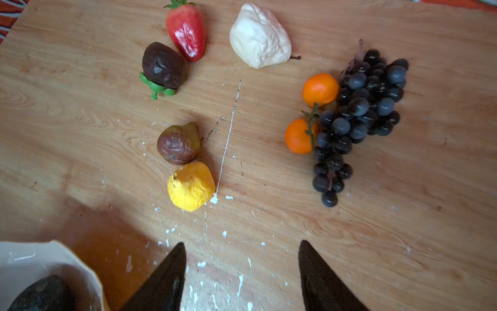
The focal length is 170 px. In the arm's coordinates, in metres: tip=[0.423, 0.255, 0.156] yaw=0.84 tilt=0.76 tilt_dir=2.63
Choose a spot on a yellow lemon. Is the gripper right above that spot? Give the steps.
Yellow lemon: pixel (190, 184)
Where the gripper would land: (262, 222)
Offset right in the image ~ -0.076 m
Offset up in the image ~ 0.042 m
Image right, in the arm's axes = (cos(yaw), sin(yaw)) = (cos(0.84), sin(0.84)) = (0.667, 0.745)
Image up, in the arm's axes = (-sin(yaw), cos(yaw)) = (-0.745, 0.667)
Move = offset right * image right + offset up * image up = -0.076 * (0.667, 0.745) + 0.042 * (-0.745, 0.667) = (-0.082, -0.029) m
New position = tip + move = (0.423, 0.255) + (-0.082, -0.029) = (0.341, 0.226) m
Length of the move = sqrt((-0.082)**2 + (-0.029)**2) = 0.087 m
Lined up (within 0.02 m)? 0.087 >= 0.02, so no
